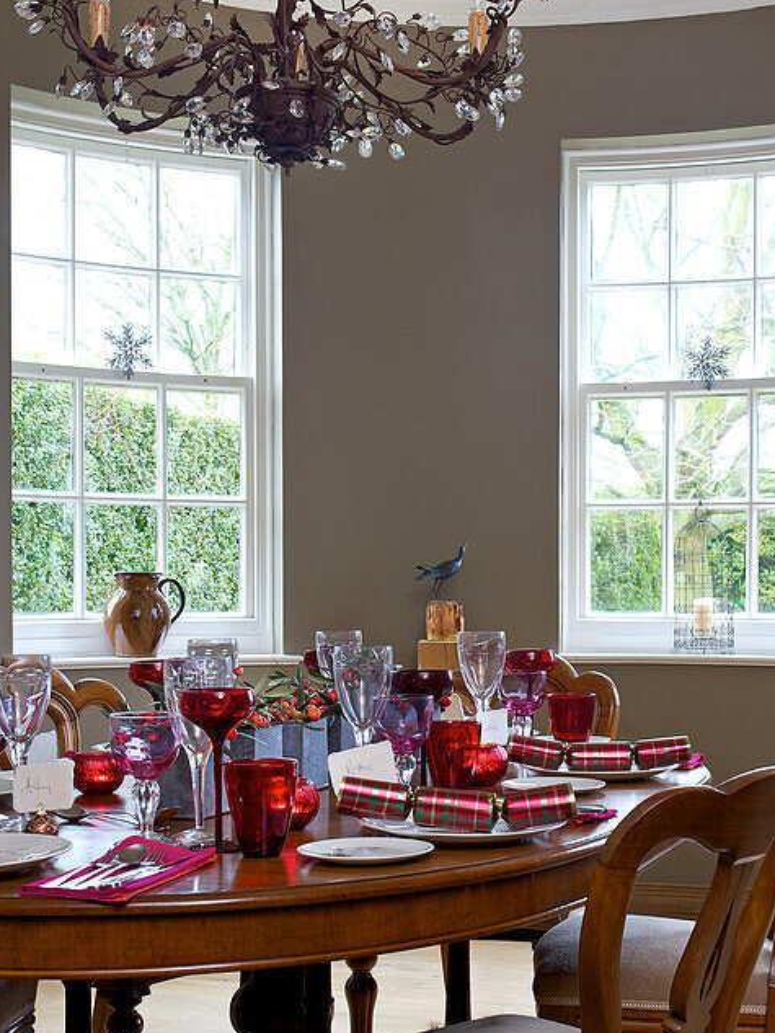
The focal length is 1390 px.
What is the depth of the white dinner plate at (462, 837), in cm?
183.0
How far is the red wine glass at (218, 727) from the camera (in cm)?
180.6
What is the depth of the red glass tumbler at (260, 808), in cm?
177.0
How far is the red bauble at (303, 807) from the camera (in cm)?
201.2
